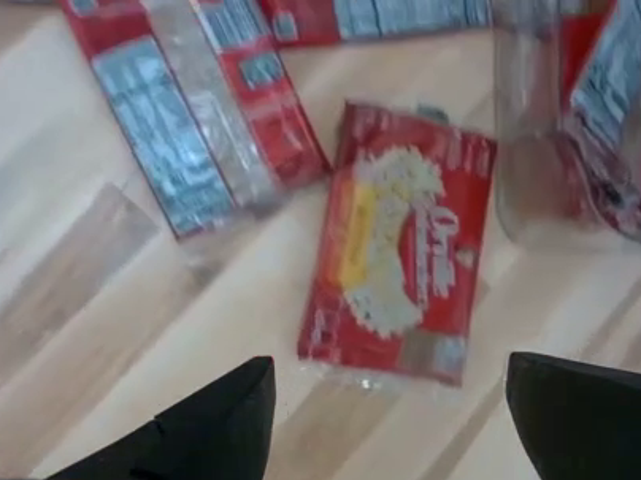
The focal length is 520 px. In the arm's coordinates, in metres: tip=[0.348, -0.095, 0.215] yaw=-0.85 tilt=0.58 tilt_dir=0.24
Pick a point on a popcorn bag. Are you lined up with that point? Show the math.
Popcorn bag: pixel (392, 290)
Going straight down, the gripper lands at: (255, 376)
Offset right in the picture ~ 0.084 m
Offset up in the picture ~ 0.054 m
Picture right, in the arm's axes = (cos(yaw), sin(yaw)) = (cos(-0.85), sin(-0.85)) = (0.660, -0.751)
Picture up, in the arm's axes = (-sin(yaw), cos(yaw)) = (0.751, 0.660)
Move = offset right * picture right + offset up * picture up = 0.084 * (0.660, -0.751) + 0.054 * (0.751, 0.660) = (0.096, -0.027) m
Goal = tip + move = (0.348, -0.095) + (0.096, -0.027) = (0.444, -0.122) m
Distance to move = sqrt(0.096**2 + (-0.027)**2) = 0.100 m
Lined up (within 0.02 m)? 0.100 >= 0.02, so no
